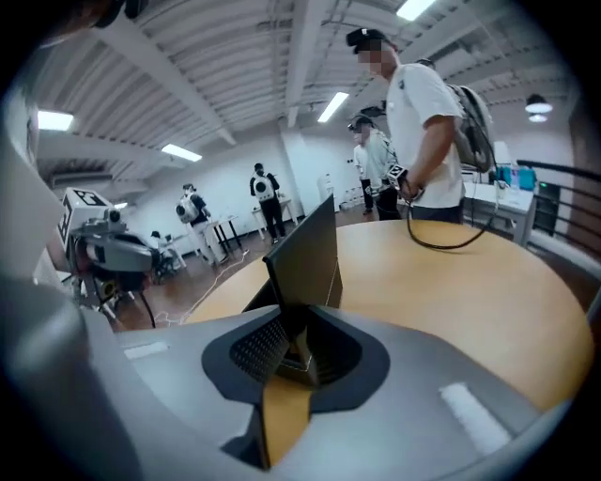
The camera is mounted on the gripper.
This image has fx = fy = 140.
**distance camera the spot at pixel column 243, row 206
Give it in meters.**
3.68m

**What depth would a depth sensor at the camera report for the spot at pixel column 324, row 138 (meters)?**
3.38m

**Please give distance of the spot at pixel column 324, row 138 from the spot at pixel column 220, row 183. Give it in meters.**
3.08m

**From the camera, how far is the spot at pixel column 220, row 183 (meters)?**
3.38m

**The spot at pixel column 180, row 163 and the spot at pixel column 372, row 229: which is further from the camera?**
the spot at pixel column 180, row 163

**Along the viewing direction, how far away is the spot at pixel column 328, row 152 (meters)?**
3.51m

